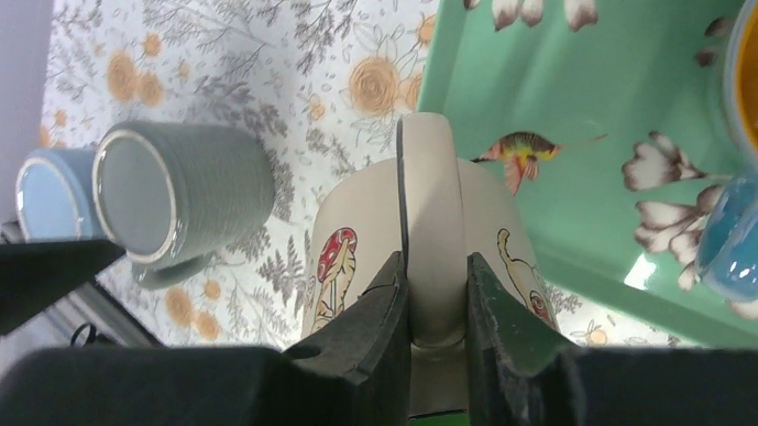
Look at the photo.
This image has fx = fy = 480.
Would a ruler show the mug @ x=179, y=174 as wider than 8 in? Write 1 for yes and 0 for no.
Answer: 0
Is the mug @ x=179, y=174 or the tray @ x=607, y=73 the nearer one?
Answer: The tray
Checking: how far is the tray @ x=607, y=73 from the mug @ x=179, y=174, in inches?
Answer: Approximately 10.4 in
